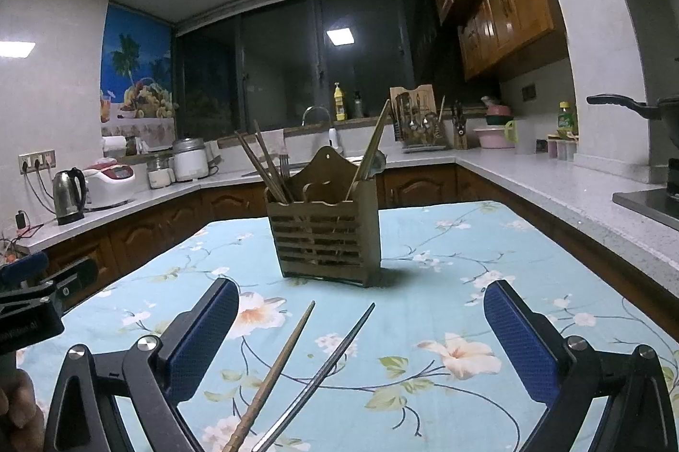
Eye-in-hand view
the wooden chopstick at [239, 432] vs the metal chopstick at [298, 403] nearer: wooden chopstick
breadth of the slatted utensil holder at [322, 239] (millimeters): 157
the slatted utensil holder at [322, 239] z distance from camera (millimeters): 389
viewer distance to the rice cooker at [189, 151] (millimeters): 1786
